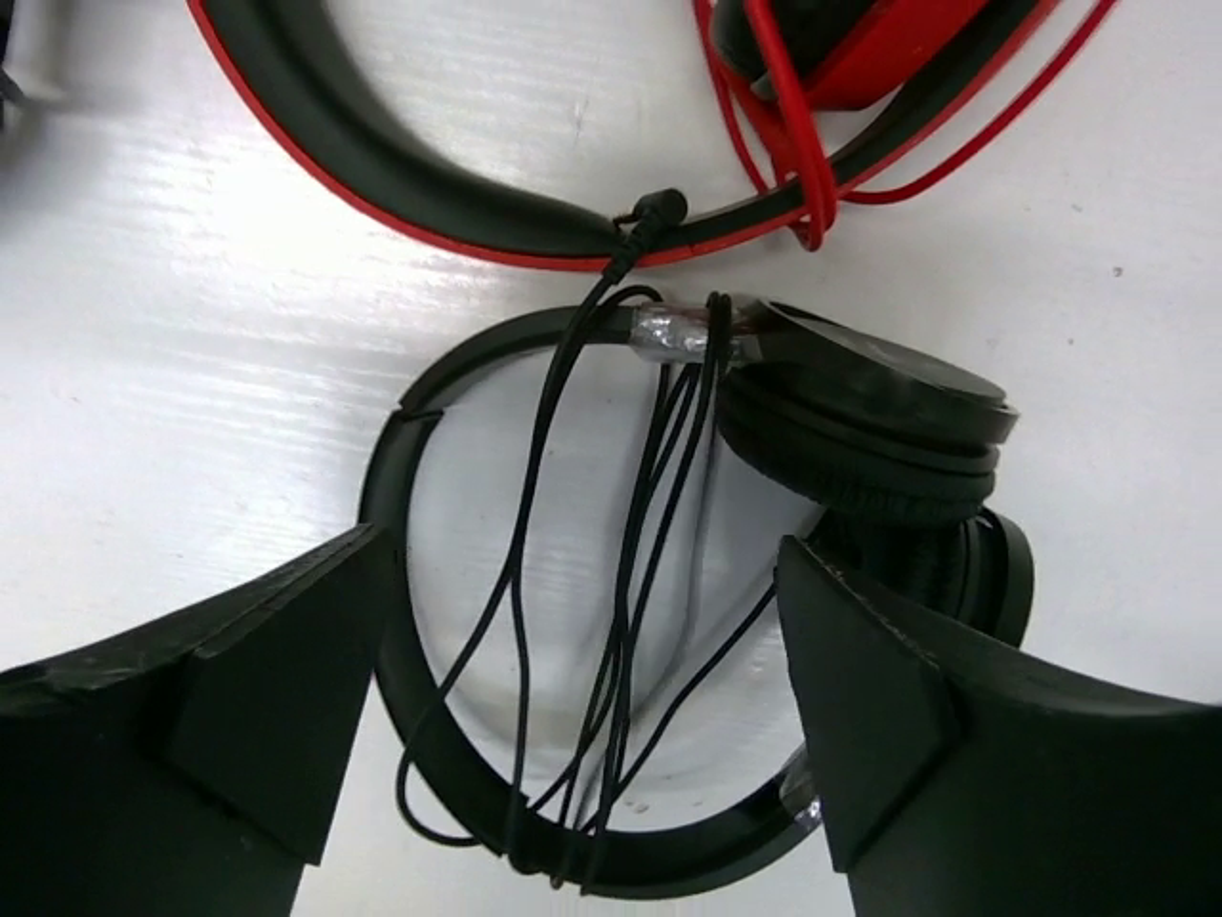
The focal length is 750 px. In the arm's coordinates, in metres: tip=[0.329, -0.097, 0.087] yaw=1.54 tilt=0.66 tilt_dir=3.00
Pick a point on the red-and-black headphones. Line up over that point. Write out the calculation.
Red-and-black headphones: pixel (787, 58)
Where the gripper would land: (568, 466)
Gap right in the image ≈ 0.038 m
Gap up in the image ≈ 0.091 m
Image right, in the arm's axes = (cos(yaw), sin(yaw)) = (cos(1.54), sin(1.54)) = (0.031, 1.000)
Image up, in the arm's axes = (-sin(yaw), cos(yaw)) = (-1.000, 0.031)
Move = gap right × image right + gap up × image up = 0.038 × (0.031, 1.000) + 0.091 × (-1.000, 0.031) = (-0.090, 0.041) m
New position = tip + move = (0.329, -0.097) + (-0.090, 0.041) = (0.239, -0.056) m
Length of the move = √((-0.090)² + 0.041²) = 0.099 m
Already lined up (within 0.02 m)? 0.099 ≥ 0.02, so no
